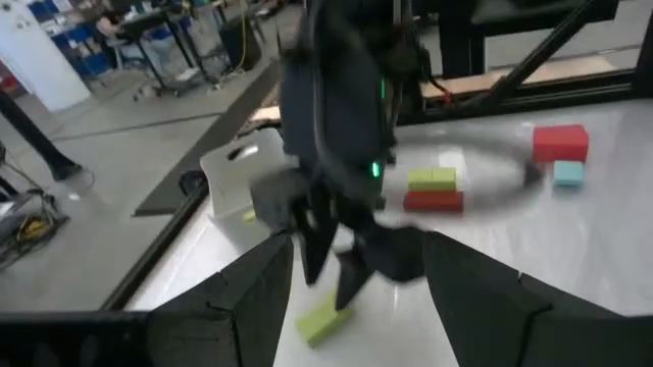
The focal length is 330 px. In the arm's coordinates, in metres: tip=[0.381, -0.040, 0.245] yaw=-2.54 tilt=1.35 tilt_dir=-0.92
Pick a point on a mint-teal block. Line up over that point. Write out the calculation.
Mint-teal block: at (567, 169)
Going straight down, the gripper lands: below the picture
Error right in the picture ≈ 0.251 m
Error up in the picture ≈ 0.268 m
Picture right, in the arm's axes = (cos(yaw), sin(yaw)) = (cos(-2.54), sin(-2.54)) = (-0.824, -0.566)
Picture up, in the arm's axes = (-sin(yaw), cos(yaw)) = (0.566, -0.824)
Move = error right × picture right + error up × picture up = 0.251 × (-0.824, -0.566) + 0.268 × (0.566, -0.824) = (-0.055, -0.363) m
Target = tip + move = (0.381, -0.040) + (-0.055, -0.363) = (0.326, -0.403) m
Length of the move = √((-0.055)² + (-0.363)²) = 0.367 m
Lined up already (within 0.02 m)? 0.367 ≥ 0.02, so no
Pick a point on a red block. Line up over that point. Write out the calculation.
Red block: at (420, 200)
Going straight down, the gripper lands: below the picture
Error right in the picture ≈ 0.069 m
Error up in the picture ≈ 0.273 m
Picture right, in the arm's axes = (cos(yaw), sin(yaw)) = (cos(-2.54), sin(-2.54)) = (-0.824, -0.566)
Picture up, in the arm's axes = (-sin(yaw), cos(yaw)) = (0.566, -0.824)
Move = error right × picture right + error up × picture up = 0.069 × (-0.824, -0.566) + 0.273 × (0.566, -0.824) = (0.098, -0.264) m
Target = tip + move = (0.381, -0.040) + (0.098, -0.264) = (0.479, -0.304) m
Length of the move = √(0.098² + (-0.264)²) = 0.282 m
Lined up already (within 0.02 m)? 0.282 ≥ 0.02, so no
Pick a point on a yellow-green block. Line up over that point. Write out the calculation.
Yellow-green block: at (427, 179)
Going straight down, the gripper lands: below the picture
Error right in the picture ≈ 0.083 m
Error up in the picture ≈ 0.291 m
Picture right, in the arm's axes = (cos(yaw), sin(yaw)) = (cos(-2.54), sin(-2.54)) = (-0.824, -0.566)
Picture up, in the arm's axes = (-sin(yaw), cos(yaw)) = (0.566, -0.824)
Move = error right × picture right + error up × picture up = 0.083 × (-0.824, -0.566) + 0.291 × (0.566, -0.824) = (0.096, -0.287) m
Target = tip + move = (0.381, -0.040) + (0.096, -0.287) = (0.477, -0.327) m
Length of the move = √(0.096² + (-0.287)²) = 0.303 m
Lined up already (within 0.02 m)? 0.303 ≥ 0.02, so no
